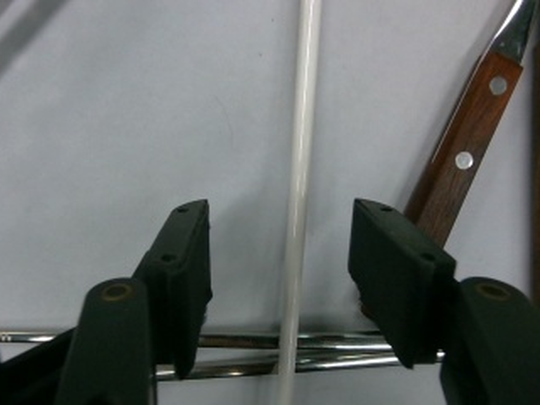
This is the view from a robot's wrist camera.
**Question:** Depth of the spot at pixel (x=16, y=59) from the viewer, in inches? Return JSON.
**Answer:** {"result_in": 4.7}

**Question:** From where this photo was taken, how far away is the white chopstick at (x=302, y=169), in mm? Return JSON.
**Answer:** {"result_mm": 129}

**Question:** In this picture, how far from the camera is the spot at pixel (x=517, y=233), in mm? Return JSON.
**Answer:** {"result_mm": 137}

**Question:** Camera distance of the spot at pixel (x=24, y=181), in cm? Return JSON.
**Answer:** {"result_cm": 12.1}

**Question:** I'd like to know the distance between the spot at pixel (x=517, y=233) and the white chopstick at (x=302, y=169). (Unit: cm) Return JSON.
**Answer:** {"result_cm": 8.2}

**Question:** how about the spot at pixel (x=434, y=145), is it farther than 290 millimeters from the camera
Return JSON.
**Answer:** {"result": false}

